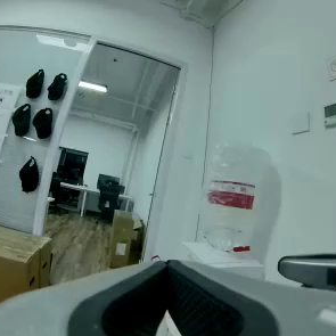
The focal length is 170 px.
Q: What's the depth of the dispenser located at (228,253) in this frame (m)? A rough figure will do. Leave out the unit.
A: 0.6
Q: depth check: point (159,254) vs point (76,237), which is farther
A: point (76,237)
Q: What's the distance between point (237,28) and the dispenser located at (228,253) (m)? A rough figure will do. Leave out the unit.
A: 1.8
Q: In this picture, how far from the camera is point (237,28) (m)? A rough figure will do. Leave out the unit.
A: 1.3
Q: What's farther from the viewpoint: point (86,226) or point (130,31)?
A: point (86,226)
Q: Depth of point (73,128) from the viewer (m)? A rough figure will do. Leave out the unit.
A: 4.6
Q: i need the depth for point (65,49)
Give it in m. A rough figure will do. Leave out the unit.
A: 1.3
